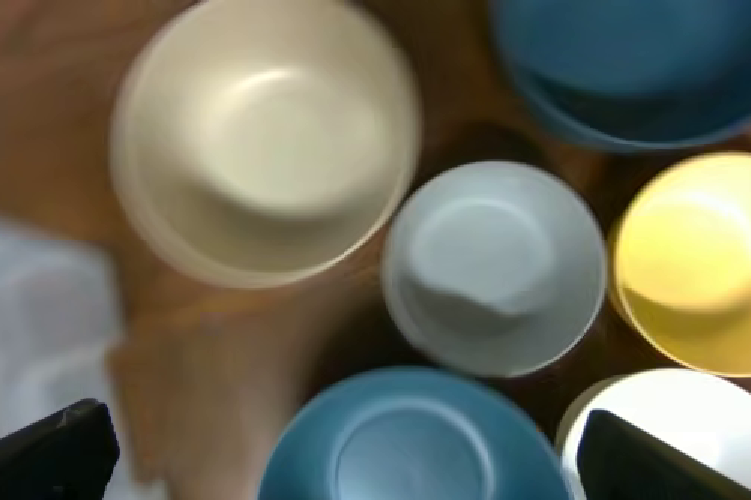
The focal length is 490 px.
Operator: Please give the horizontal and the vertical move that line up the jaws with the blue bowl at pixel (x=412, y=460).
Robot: right: 5 centimeters, down: 17 centimeters
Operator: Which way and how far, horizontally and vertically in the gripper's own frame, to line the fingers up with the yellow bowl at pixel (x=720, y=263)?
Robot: right: 23 centimeters, down: 5 centimeters
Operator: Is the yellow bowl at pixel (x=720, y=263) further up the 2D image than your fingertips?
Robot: yes
